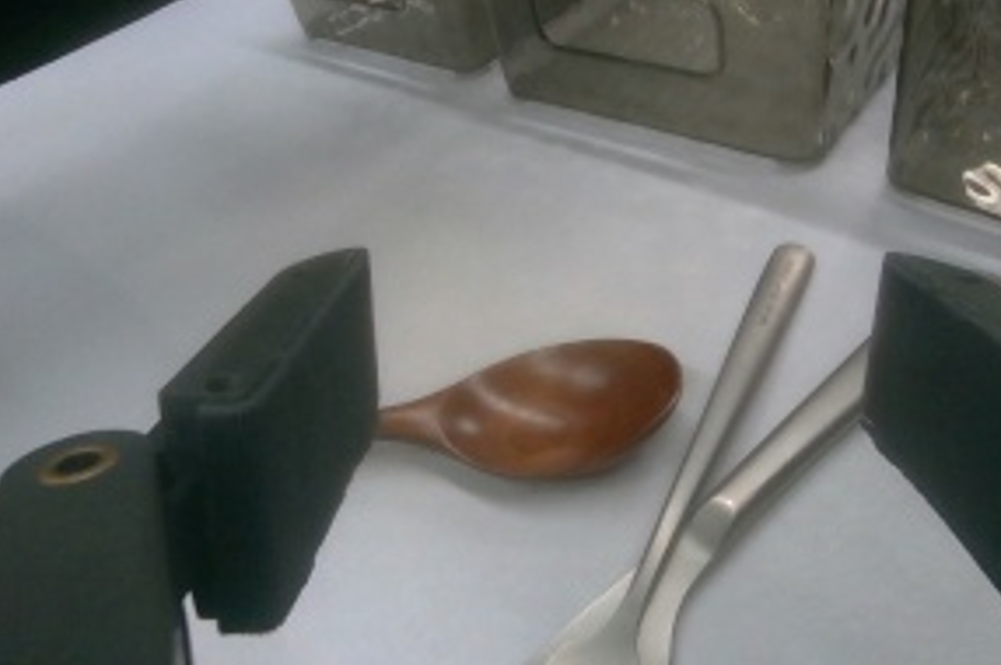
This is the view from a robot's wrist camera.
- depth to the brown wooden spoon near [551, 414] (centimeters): 19.3
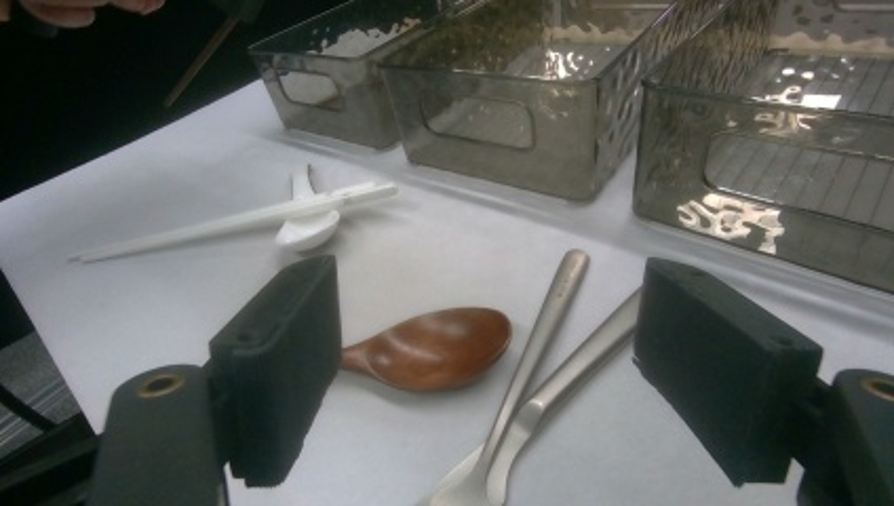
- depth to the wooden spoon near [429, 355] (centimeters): 19.5
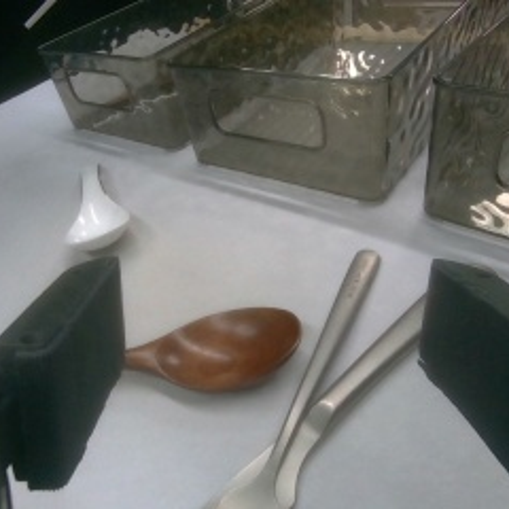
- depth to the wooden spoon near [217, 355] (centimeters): 19.5
